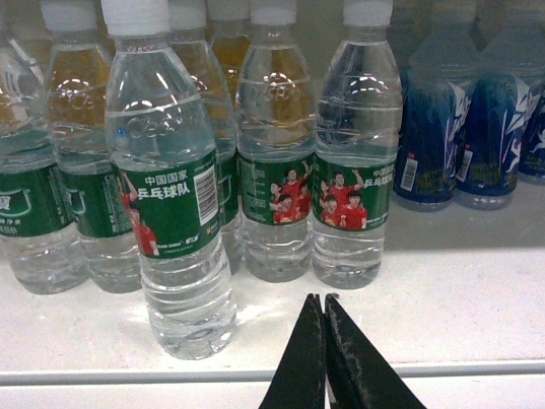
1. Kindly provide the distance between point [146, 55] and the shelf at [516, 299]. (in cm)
33.1cm
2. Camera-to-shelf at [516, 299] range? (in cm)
33.0cm
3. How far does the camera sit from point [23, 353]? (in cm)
29.4cm
